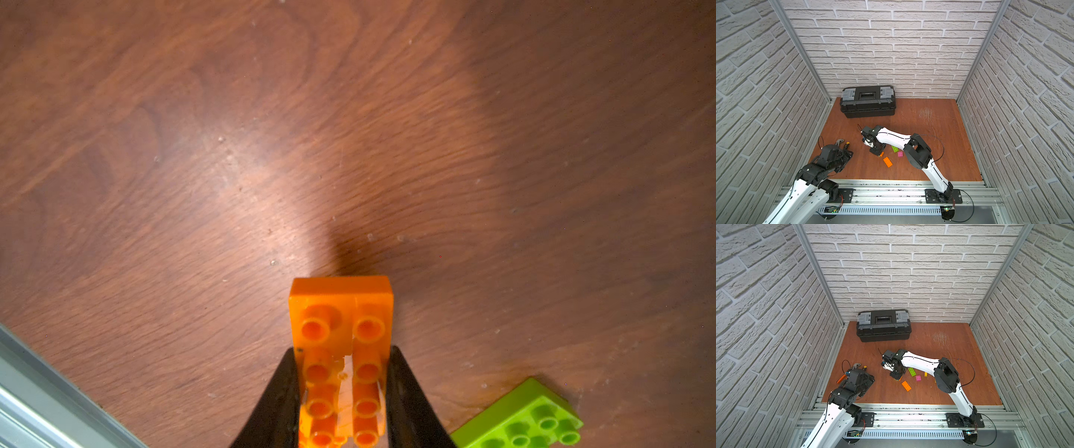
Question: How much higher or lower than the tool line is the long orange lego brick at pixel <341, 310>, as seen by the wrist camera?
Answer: Just 1.1 in up.

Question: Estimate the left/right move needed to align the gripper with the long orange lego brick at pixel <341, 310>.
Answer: Approximately 0.1 in left.

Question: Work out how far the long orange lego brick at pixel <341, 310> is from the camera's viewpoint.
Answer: Roughly 3.1 in from the viewpoint.

